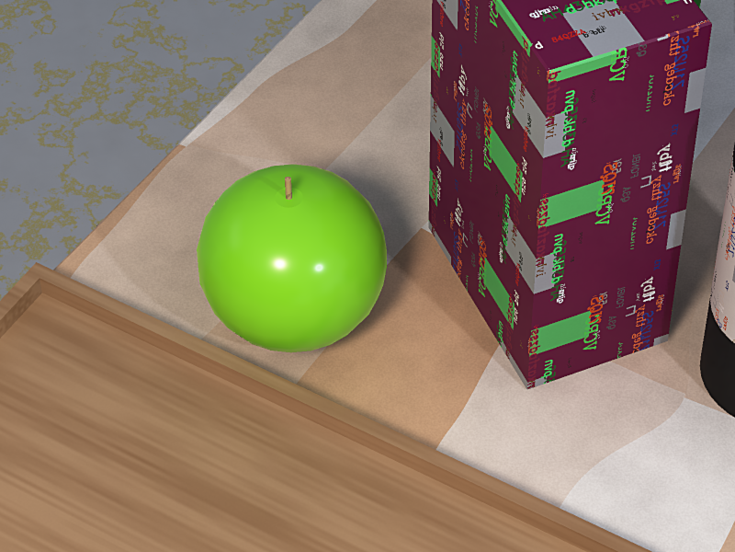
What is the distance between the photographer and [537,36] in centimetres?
75.9

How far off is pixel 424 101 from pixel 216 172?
9.9 centimetres

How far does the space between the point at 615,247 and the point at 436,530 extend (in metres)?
0.12

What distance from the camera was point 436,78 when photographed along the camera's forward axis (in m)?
0.86

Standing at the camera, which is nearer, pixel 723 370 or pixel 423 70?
pixel 723 370

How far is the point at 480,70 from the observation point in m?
0.81

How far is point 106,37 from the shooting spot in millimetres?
2215

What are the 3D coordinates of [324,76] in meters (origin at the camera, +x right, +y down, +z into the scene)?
(-0.019, -0.088, 0.994)

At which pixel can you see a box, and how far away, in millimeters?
[565,168], 787 millimeters

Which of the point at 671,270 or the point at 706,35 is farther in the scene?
the point at 671,270

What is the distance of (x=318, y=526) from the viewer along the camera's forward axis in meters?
0.83

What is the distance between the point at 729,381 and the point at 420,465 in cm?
12.3

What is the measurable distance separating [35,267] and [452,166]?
174 millimetres

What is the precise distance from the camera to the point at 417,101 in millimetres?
983

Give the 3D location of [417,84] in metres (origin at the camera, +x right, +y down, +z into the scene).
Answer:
(0.022, -0.085, 0.990)

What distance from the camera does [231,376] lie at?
872mm

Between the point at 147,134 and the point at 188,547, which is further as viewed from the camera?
the point at 147,134

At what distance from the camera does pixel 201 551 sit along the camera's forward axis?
0.82m
